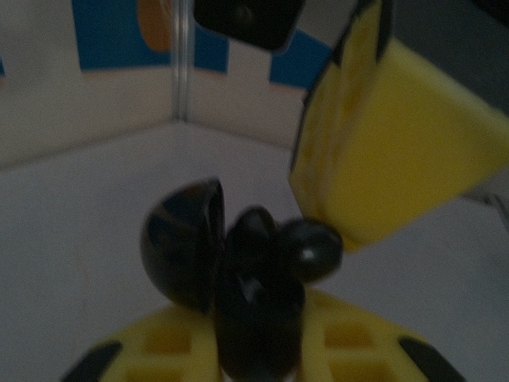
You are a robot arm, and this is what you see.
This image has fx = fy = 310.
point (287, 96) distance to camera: 28 inches
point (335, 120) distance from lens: 3 inches
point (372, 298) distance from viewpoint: 13 inches
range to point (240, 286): 3 inches
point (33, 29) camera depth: 19 inches
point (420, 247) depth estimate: 16 inches
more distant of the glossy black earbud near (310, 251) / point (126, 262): point (126, 262)
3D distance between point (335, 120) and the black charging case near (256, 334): 2 inches
